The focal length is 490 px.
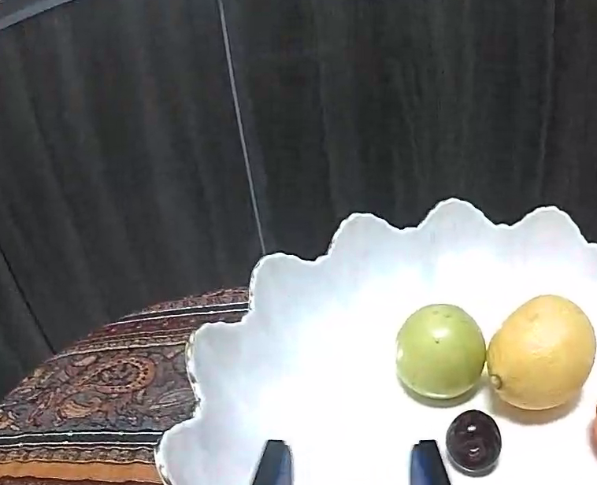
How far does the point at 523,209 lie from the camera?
0.73 meters

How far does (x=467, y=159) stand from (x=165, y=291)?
496mm

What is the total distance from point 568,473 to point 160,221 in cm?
60.3

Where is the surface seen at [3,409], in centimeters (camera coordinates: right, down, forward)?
(-21.2, 10.6, 28.2)

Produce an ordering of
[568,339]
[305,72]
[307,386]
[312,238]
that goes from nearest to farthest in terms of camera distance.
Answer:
1. [568,339]
2. [307,386]
3. [305,72]
4. [312,238]

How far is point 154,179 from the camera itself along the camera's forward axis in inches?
25.33

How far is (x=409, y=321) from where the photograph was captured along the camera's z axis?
0.24 meters

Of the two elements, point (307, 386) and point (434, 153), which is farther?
point (434, 153)

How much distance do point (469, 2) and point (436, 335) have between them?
530 mm

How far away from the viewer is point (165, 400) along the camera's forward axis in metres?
0.27

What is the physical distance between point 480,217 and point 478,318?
0.06m

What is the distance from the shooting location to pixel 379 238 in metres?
0.29

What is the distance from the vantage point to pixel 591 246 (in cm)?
25.4

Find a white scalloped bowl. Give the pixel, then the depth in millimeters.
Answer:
(325, 301), 270 millimeters

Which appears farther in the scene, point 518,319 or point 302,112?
point 302,112

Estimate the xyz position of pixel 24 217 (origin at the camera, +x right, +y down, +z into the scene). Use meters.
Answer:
(-0.405, -0.053, 0.636)

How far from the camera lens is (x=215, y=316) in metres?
0.34

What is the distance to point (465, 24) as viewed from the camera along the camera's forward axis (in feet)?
1.91
